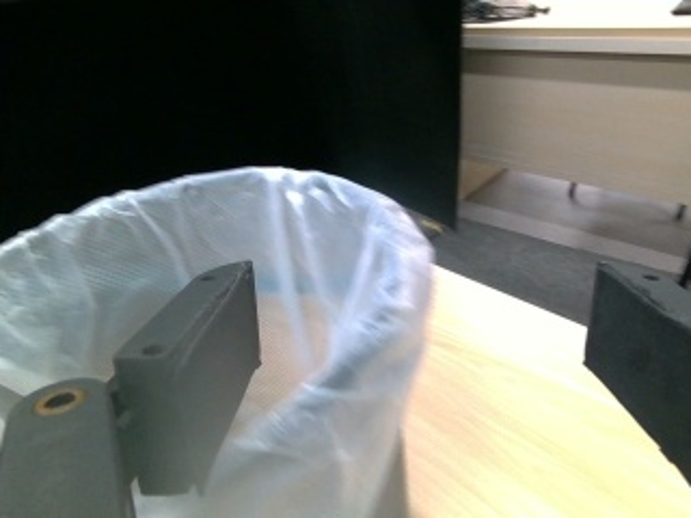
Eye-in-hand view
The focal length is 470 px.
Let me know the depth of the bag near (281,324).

13.9 inches

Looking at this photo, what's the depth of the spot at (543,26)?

59.7 inches

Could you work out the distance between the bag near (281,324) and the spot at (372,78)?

53.8 inches

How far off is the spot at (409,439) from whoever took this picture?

17.0 inches

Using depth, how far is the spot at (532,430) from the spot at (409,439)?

4.4 inches

